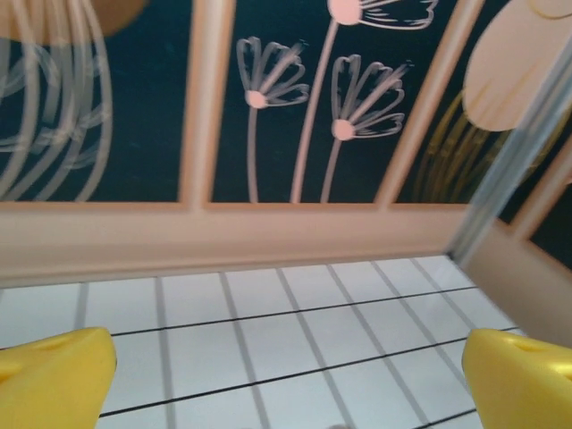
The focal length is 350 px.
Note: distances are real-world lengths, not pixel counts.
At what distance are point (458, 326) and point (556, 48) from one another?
0.495 meters

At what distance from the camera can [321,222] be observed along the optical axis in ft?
2.111

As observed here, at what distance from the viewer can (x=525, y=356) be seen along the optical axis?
0.250ft

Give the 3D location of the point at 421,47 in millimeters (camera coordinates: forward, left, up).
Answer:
(506, -198, 243)

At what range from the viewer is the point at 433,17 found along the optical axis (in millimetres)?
485

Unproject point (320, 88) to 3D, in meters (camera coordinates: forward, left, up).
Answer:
(0.492, -0.050, 0.178)

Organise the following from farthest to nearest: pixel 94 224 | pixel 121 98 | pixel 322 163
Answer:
pixel 322 163 → pixel 94 224 → pixel 121 98

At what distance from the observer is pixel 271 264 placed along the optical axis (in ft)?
2.064

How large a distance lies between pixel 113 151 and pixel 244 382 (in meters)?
0.334

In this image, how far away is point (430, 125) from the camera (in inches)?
23.42

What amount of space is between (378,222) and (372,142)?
183mm

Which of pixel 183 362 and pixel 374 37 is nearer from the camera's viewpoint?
pixel 183 362

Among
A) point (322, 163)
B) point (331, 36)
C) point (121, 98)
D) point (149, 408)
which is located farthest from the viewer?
point (322, 163)

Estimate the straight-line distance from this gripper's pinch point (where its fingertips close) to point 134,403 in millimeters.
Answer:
377

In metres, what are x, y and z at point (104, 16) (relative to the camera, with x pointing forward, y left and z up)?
(0.367, 0.189, 0.210)

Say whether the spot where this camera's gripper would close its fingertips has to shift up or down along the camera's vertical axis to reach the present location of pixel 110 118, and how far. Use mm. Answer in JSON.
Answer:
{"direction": "up", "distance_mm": 153}

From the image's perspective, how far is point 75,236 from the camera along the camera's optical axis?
0.500m

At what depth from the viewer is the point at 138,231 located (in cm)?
53.0

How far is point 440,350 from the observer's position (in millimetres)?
545

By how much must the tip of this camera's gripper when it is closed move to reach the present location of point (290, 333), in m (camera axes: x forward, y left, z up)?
(0.416, -0.008, -0.135)

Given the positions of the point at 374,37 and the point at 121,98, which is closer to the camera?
the point at 121,98

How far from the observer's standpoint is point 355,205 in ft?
2.116

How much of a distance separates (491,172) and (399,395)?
49.1cm

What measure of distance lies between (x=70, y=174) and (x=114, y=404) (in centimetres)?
28.2

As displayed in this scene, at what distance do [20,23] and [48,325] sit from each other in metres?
0.342

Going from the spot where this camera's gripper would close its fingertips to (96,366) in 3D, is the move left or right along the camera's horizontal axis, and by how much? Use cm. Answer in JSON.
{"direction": "left", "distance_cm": 4.8}
